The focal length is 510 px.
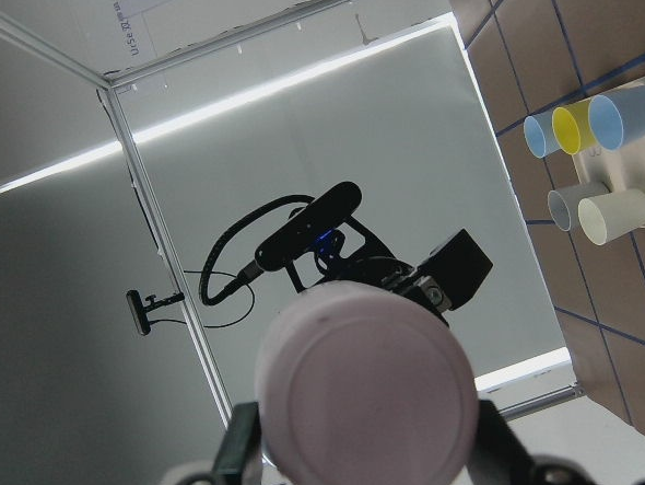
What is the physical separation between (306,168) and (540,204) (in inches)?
53.03

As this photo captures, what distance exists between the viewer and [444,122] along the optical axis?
7.579ft

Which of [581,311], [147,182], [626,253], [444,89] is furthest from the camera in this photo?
[444,89]

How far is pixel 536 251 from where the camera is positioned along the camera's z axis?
1.313 m

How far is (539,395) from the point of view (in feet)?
4.579

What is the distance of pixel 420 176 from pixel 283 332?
2.253 metres

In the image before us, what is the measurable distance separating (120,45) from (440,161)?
5.417 ft

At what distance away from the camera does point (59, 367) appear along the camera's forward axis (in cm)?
248.6

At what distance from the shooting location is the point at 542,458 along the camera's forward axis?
4.58 inches

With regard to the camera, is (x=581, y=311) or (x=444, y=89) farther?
(x=444, y=89)

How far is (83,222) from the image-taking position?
2.440m

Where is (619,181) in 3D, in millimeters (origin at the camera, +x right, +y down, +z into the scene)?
(487, -101, 830)

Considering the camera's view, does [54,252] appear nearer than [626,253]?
No

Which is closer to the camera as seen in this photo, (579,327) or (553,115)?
(553,115)

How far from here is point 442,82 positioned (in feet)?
7.542

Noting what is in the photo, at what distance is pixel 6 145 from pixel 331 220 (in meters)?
2.632

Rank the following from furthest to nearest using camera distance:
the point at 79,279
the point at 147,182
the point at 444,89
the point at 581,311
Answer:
the point at 79,279 → the point at 444,89 → the point at 147,182 → the point at 581,311

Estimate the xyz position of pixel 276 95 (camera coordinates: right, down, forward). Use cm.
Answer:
(-21.4, -67.6, 234.9)

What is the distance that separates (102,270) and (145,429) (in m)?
0.796

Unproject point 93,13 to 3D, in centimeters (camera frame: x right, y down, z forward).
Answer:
(-112.5, -112.3, 249.8)

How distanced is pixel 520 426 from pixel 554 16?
1.725m

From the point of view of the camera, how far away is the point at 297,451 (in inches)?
5.55

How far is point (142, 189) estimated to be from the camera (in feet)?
4.472
